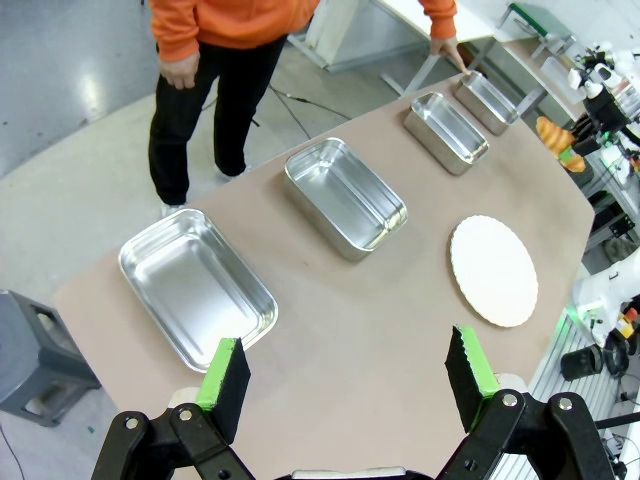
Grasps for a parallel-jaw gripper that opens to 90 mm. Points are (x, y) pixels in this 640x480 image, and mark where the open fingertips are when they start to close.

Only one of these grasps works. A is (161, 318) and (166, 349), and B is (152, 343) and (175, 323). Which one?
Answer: B

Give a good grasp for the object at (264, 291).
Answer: [[209, 265], [238, 244]]

